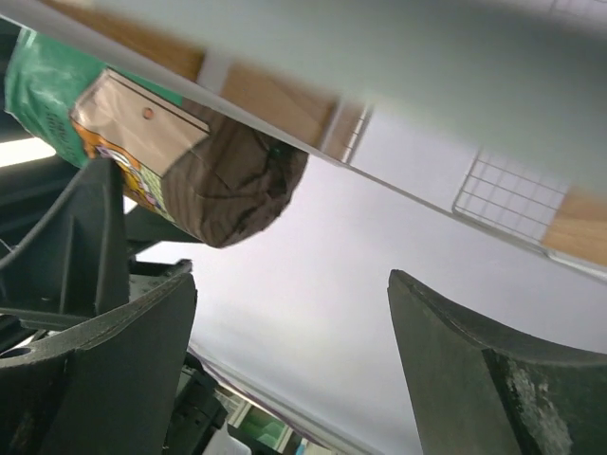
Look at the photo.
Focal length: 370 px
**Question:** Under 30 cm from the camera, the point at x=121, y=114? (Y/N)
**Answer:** Y

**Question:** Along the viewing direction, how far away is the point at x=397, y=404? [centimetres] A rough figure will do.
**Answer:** 68 cm

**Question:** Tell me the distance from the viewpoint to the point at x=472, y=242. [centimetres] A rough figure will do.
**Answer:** 50 cm

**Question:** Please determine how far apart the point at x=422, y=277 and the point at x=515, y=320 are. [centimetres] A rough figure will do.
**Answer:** 14 cm

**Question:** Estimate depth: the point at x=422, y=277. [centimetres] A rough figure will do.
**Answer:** 55 cm

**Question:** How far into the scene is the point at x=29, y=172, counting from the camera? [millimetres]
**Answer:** 1765 mm

